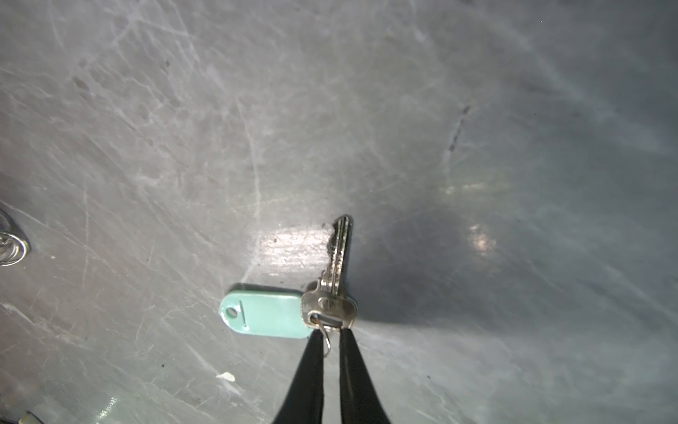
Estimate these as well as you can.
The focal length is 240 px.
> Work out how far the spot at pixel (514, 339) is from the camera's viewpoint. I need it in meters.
Looks like 0.090 meters.
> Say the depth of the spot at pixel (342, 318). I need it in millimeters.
About 103 millimeters from the camera.
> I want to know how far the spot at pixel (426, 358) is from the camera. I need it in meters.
Its depth is about 0.103 meters.
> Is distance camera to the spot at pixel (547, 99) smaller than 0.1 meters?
yes
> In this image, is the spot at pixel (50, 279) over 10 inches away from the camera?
no
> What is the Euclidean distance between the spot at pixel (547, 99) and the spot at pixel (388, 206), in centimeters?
approx 5.2 centimeters
